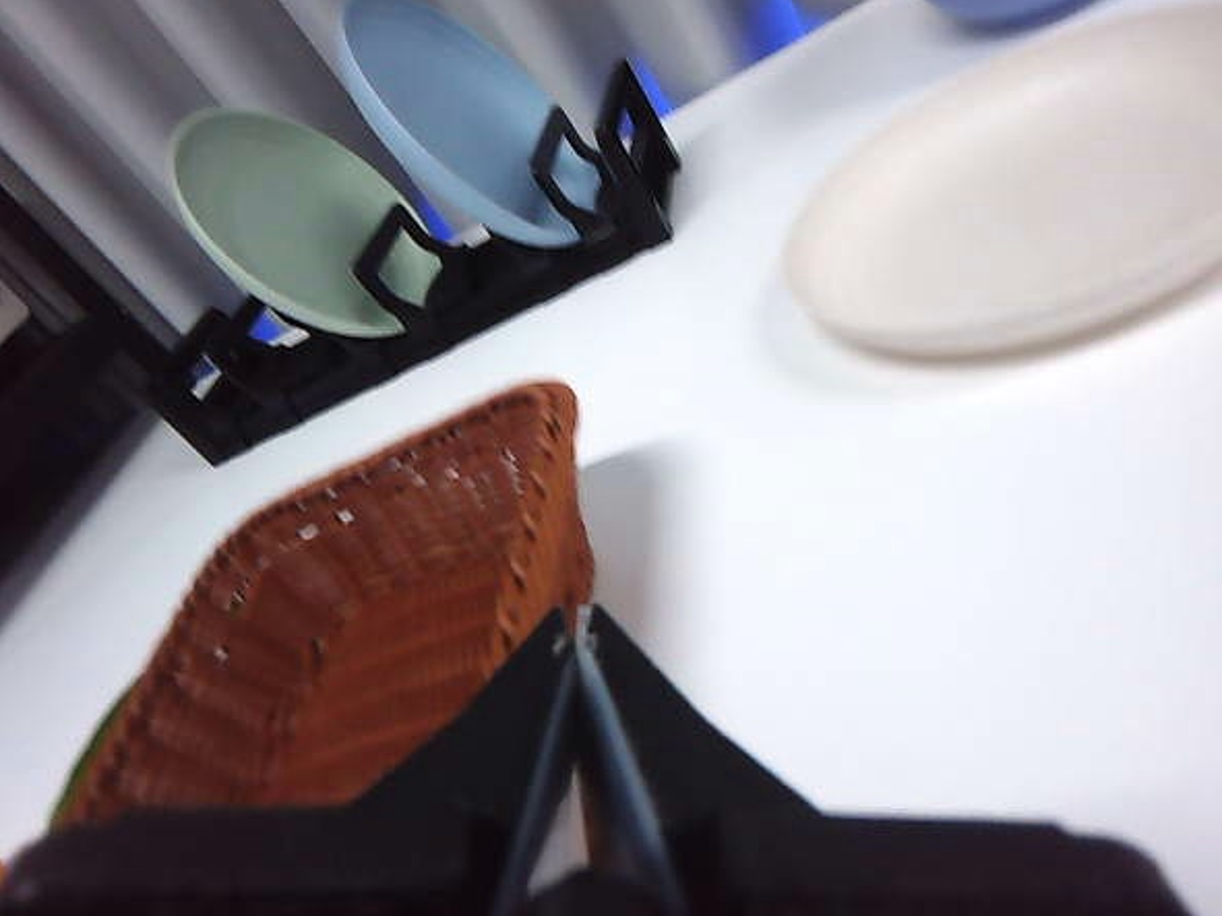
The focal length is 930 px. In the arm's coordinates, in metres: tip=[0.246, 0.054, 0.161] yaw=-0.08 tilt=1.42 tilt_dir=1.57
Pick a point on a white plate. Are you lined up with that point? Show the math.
White plate: at (1016, 189)
Going straight down, the gripper lands: below the image
Error right in the image ≈ 0.156 m
Error up in the image ≈ 0.298 m
Image right, in the arm's axes = (cos(yaw), sin(yaw)) = (cos(-0.08), sin(-0.08)) = (0.997, -0.080)
Image up, in the arm's axes = (-sin(yaw), cos(yaw)) = (0.080, 0.997)
Move = error right * image right + error up * image up = 0.156 * (0.997, -0.080) + 0.298 * (0.080, 0.997) = (0.179, 0.285) m
Target = tip + move = (0.246, 0.054) + (0.179, 0.285) = (0.425, 0.339) m
Length of the move = sqrt(0.179^2 + 0.285^2) = 0.337 m
Lined up (within 0.02 m)? 0.337 >= 0.02, so no
